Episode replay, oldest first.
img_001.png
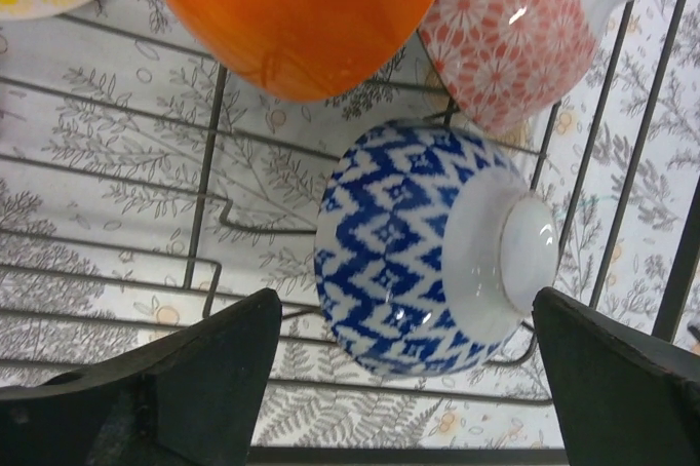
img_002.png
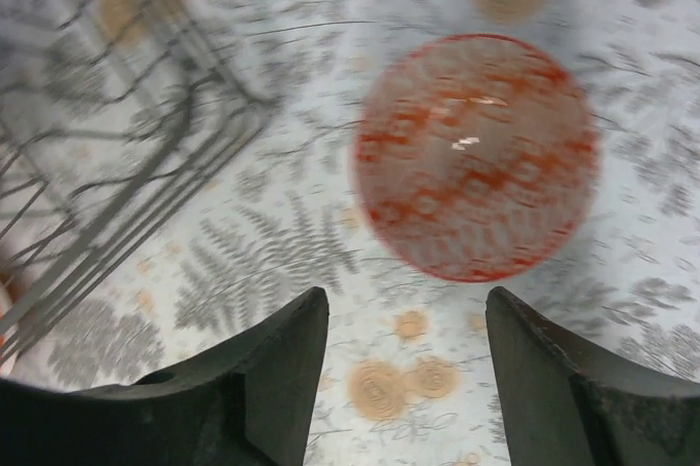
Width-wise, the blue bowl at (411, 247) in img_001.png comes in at 9.6 cm.
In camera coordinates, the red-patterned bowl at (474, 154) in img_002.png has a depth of 24.6 cm.
